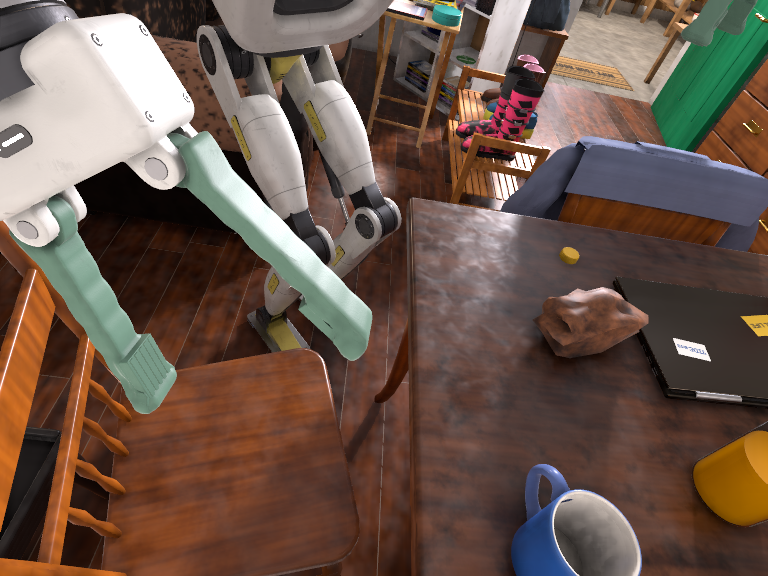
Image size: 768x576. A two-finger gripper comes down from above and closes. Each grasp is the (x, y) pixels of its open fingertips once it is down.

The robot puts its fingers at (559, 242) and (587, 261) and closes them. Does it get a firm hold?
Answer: No

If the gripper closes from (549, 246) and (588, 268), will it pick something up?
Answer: Yes

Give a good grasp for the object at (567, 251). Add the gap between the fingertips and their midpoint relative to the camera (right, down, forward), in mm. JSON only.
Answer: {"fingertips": [[554, 249], [582, 265]], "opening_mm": 54, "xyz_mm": [323, -53, 782]}

